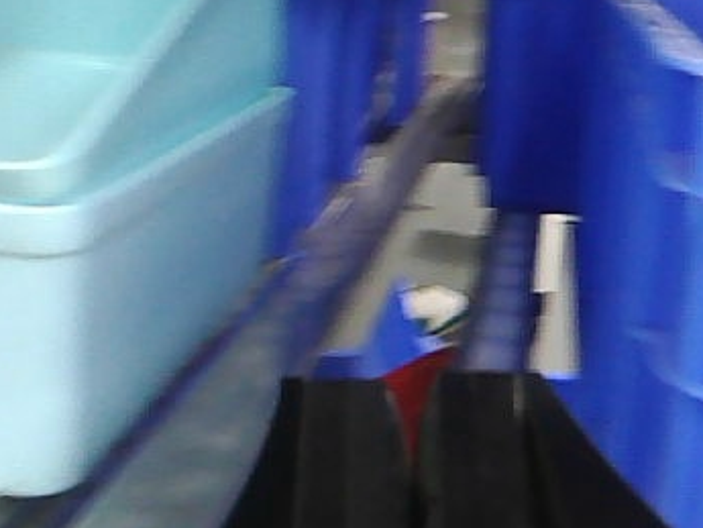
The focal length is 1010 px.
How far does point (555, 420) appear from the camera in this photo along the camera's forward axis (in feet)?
0.333

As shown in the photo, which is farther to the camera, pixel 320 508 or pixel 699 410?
pixel 699 410

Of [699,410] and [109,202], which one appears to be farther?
[109,202]

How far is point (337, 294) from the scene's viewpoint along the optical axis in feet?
1.611

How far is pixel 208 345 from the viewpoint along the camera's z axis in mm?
449

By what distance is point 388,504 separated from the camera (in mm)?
92

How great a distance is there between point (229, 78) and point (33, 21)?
161mm

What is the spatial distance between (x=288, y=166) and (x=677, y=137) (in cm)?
31.0

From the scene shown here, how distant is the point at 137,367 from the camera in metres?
0.379

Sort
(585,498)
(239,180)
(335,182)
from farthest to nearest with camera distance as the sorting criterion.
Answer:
(335,182)
(239,180)
(585,498)

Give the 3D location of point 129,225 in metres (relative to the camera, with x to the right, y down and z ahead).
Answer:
(-0.075, -0.014, 0.346)

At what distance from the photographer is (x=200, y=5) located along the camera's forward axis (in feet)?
1.247

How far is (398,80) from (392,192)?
19.4 centimetres

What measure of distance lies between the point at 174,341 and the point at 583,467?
1.081 ft

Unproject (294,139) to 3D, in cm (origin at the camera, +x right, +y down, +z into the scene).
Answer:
(-3.1, -6.7, 53.8)

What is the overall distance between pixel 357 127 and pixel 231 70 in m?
0.230

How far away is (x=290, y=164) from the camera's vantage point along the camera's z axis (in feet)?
1.765

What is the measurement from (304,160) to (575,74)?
0.209 m

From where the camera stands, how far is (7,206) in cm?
30.2

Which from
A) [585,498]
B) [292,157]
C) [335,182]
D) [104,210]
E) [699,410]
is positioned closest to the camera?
[585,498]

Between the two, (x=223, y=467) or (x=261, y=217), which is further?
(x=261, y=217)

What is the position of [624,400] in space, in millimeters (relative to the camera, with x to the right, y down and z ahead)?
(79, 40, 293)

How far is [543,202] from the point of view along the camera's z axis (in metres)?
0.691
